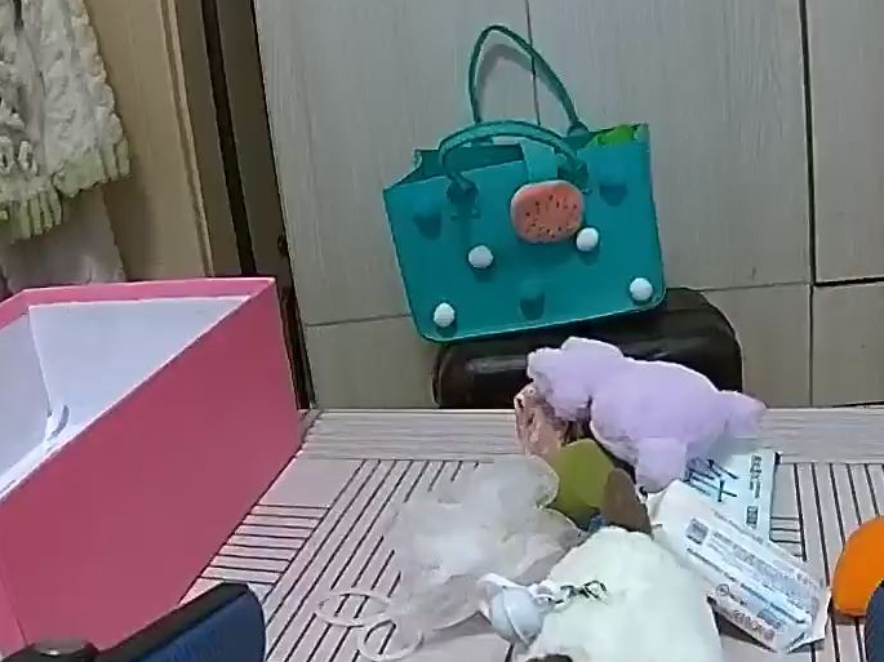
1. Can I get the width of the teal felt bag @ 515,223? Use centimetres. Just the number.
29.9
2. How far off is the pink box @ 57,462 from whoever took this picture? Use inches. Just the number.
13.5
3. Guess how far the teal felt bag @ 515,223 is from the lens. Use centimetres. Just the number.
103.9
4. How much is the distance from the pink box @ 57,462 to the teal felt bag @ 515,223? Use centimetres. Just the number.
73.9
